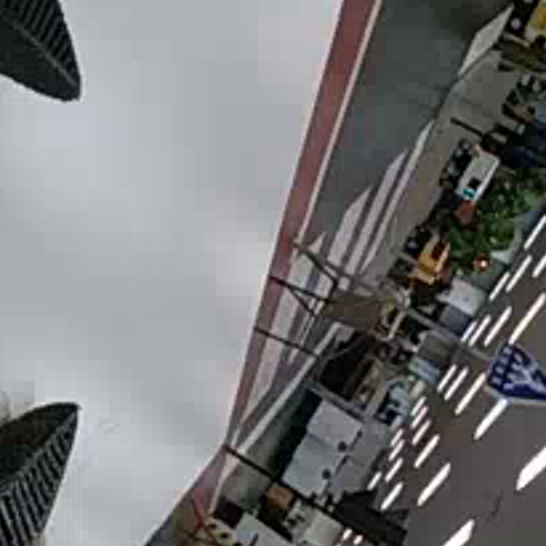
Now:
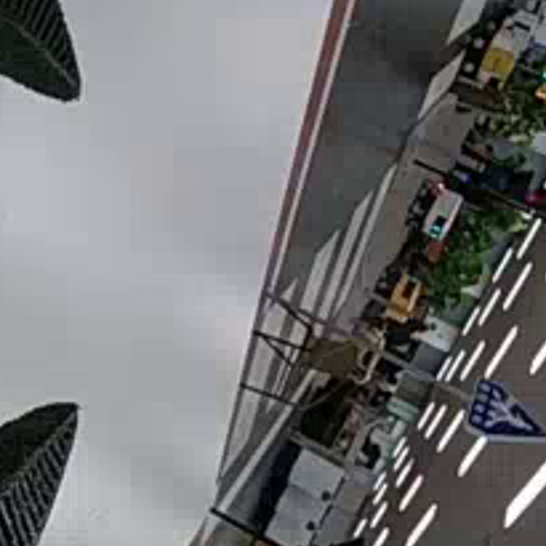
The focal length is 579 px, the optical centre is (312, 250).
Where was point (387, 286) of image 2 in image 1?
[416, 246]
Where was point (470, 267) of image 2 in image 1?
[501, 232]
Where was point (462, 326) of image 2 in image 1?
[489, 291]
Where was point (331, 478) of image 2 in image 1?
[348, 430]
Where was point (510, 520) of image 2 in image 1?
[522, 483]
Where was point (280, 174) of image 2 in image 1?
[304, 102]
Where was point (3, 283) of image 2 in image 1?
[11, 172]
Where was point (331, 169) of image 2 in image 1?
[366, 122]
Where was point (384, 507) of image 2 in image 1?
[400, 463]
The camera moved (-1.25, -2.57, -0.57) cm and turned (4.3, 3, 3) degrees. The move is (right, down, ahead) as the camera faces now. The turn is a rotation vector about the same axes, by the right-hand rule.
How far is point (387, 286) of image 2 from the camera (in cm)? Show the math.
Match in image 1: (416, 246)
Lens distortion: small
Without the rotation = (416, 246) rotated by (-4.3, -3, -3) degrees = (386, 285)
Shift in x = 386 - 387 = -1 px, too small to triangulate
Depth ~ 911.1 cm
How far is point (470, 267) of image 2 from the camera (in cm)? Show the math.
Match in image 1: (501, 232)
Lens distortion: small
Without the rotation = (501, 232) rotated by (-4.3, -3, -3) degrees = (468, 266)
Shift in x = 468 - 470 = -2 px, too small to triangulate
Depth ~ 1001.2 cm
